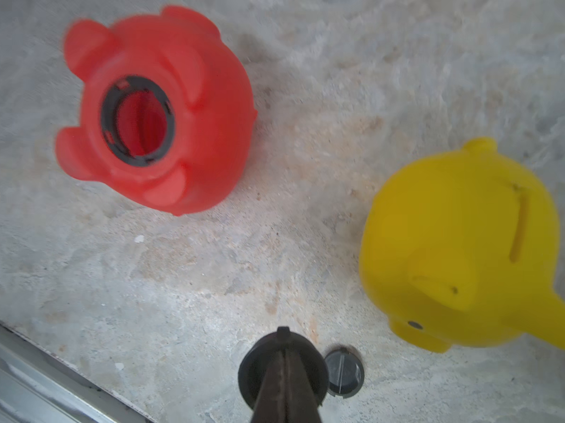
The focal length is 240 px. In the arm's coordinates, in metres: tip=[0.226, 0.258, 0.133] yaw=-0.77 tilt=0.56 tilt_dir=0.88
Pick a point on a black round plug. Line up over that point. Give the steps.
Black round plug: pixel (249, 370)
Where the gripper would land: (291, 297)
Offset right in the image ≈ -0.013 m
Offset up in the image ≈ -0.002 m
Image right, in the arm's axes = (cos(yaw), sin(yaw)) = (cos(-0.77), sin(-0.77)) = (0.718, -0.696)
Image up, in the arm's axes = (-sin(yaw), cos(yaw)) = (0.696, 0.718)
Move = offset right × image right + offset up × image up = -0.013 × (0.718, -0.696) + (-0.002) × (0.696, 0.718) = (-0.011, 0.008) m
Target = tip + move = (0.226, 0.258) + (-0.011, 0.008) = (0.215, 0.266) m
Length of the move = √((-0.011)² + 0.008²) = 0.014 m
Lined up before moving (within 0.02 m)? 0.014 < 0.02, so yes
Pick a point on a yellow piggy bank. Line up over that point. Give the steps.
Yellow piggy bank: pixel (462, 249)
Where the gripper would land: (291, 297)
Offset right in the image ≈ 0.083 m
Offset up in the image ≈ 0.041 m
Image right, in the arm's axes = (cos(yaw), sin(yaw)) = (cos(-0.77), sin(-0.77)) = (0.718, -0.696)
Image up, in the arm's axes = (-sin(yaw), cos(yaw)) = (0.696, 0.718)
Move = offset right × image right + offset up × image up = 0.083 × (0.718, -0.696) + 0.041 × (0.696, 0.718) = (0.088, -0.028) m
Target = tip + move = (0.226, 0.258) + (0.088, -0.028) = (0.314, 0.230) m
Length of the move = √(0.088² + (-0.028)²) = 0.092 m
Lined up before moving (within 0.02 m)? 0.092 ≥ 0.02, so no
